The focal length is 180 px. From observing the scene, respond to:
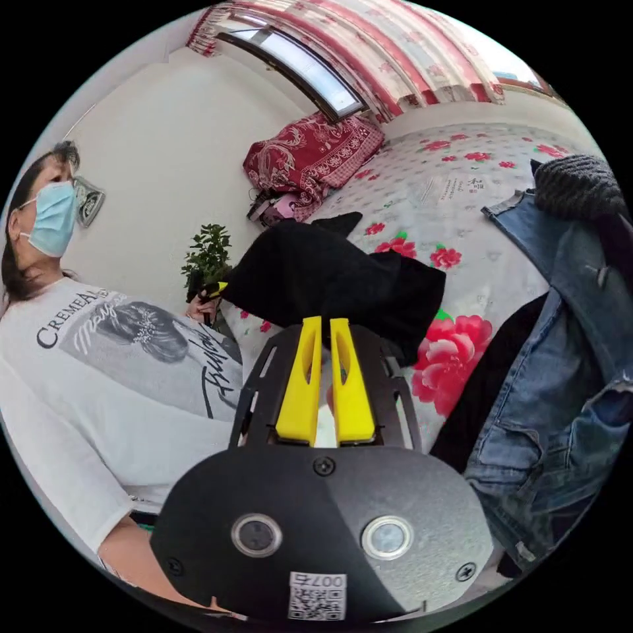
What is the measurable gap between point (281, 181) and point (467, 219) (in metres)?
1.081

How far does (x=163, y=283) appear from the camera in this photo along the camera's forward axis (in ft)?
3.615

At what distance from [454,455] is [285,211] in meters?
1.380

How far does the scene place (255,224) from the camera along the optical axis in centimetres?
135.8

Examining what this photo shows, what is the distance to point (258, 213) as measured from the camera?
118.6 centimetres

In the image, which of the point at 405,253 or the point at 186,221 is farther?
the point at 186,221

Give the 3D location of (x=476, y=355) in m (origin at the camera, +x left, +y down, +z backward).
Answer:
(-0.284, 0.057, -0.256)

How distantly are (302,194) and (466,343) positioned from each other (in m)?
1.222

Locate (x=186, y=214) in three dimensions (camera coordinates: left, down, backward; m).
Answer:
(0.984, -0.823, -1.048)

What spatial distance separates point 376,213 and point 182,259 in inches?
53.16

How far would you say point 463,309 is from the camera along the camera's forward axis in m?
0.308

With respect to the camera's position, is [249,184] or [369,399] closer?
[369,399]

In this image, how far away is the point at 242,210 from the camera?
126.2cm

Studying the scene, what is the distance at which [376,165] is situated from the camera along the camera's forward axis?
96.3 cm

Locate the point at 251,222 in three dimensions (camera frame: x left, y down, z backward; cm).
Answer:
(54.0, -83.1, -133.5)

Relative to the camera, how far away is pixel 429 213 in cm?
48.7

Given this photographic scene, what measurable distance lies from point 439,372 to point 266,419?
335 mm

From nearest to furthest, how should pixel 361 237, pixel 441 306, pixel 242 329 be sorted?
pixel 441 306
pixel 361 237
pixel 242 329

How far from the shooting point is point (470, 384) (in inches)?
8.97

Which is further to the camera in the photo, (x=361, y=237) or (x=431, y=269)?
(x=361, y=237)

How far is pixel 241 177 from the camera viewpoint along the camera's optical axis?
1.144 meters

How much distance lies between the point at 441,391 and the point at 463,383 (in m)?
0.042

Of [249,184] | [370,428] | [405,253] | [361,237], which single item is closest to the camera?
[370,428]
